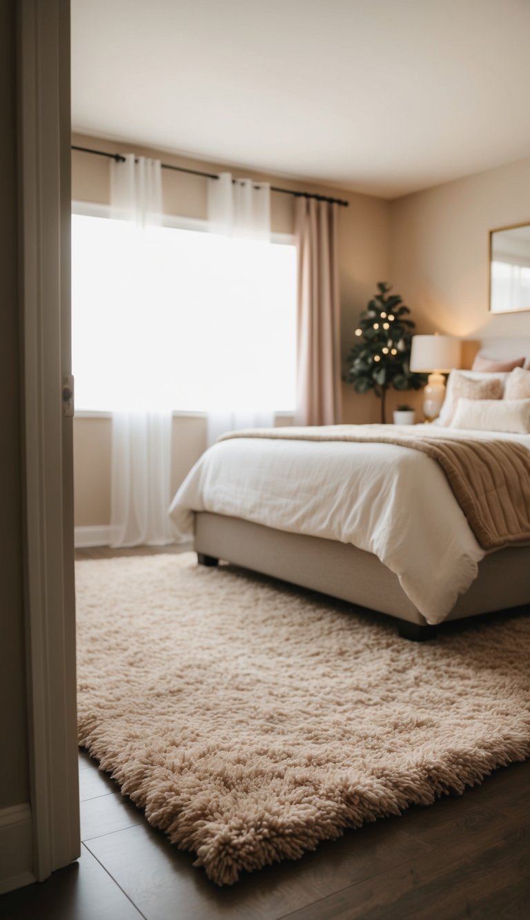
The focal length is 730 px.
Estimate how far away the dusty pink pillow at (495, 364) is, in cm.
498.8
